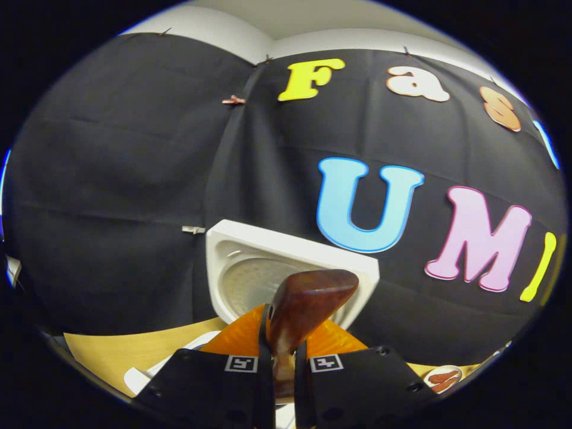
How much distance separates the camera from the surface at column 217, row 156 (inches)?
31.5 in
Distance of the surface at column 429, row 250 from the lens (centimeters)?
42.1 cm
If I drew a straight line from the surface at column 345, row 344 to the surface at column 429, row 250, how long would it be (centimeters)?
51.8 cm
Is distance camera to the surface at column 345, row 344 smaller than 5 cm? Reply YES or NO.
NO
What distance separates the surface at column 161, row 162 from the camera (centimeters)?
81.4 cm
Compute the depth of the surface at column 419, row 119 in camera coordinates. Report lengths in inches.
17.7 in
